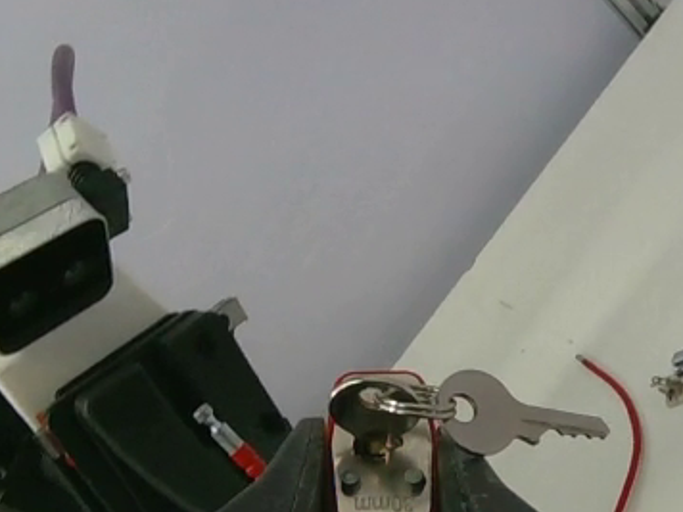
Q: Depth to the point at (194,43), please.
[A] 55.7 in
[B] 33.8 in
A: B
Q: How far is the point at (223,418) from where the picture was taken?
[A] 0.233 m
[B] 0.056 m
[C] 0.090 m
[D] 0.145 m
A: A
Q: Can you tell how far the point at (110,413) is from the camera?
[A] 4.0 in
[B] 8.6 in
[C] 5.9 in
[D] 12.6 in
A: B
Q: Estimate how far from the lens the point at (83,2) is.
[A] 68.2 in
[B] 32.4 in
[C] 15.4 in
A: B
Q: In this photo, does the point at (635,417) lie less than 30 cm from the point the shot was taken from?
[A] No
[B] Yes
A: A
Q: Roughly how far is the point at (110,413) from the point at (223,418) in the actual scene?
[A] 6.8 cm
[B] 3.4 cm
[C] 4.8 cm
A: B
